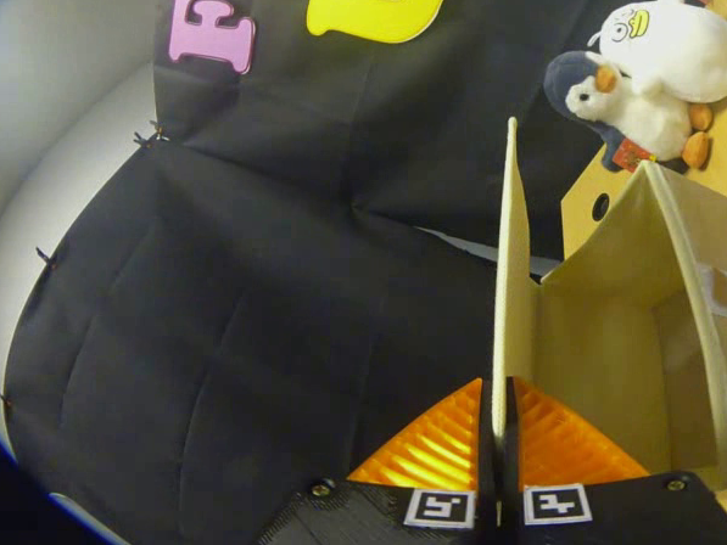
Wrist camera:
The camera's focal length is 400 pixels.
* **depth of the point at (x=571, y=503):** 6.1 centimetres
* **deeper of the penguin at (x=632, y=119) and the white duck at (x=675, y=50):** The penguin
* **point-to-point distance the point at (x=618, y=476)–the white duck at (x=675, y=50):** 46.7 centimetres
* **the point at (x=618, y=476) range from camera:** 7.2 centimetres
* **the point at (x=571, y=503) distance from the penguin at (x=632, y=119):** 46.7 centimetres
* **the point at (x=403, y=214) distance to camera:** 106.9 centimetres
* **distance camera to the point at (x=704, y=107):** 30.3 centimetres
